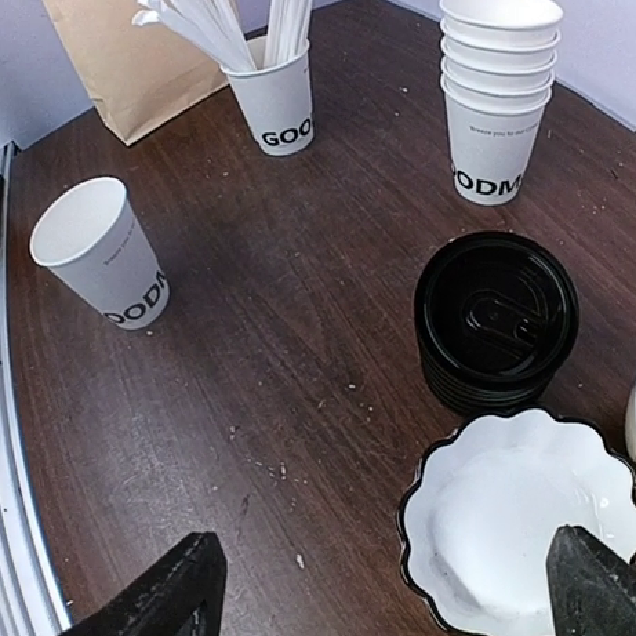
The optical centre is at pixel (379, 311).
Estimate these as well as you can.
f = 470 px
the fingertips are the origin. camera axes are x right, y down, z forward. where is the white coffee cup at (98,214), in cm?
(-22.3, -13.1, 22.6)
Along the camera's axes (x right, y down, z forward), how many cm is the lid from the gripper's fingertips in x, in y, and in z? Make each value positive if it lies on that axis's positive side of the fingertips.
(6.6, -6.1, 17.0)
